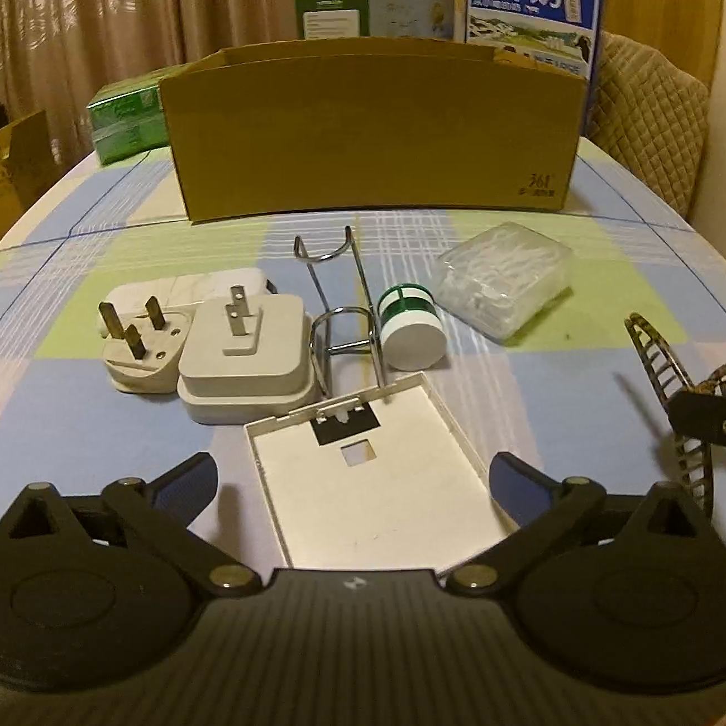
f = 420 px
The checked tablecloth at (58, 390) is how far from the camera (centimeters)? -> 20 cm
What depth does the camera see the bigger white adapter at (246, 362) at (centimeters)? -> 17 cm
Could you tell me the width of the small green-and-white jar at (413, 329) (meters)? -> 0.03 m
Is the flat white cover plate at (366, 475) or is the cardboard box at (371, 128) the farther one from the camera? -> the cardboard box
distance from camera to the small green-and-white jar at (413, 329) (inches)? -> 7 in
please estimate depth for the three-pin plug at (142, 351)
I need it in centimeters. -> 19 cm
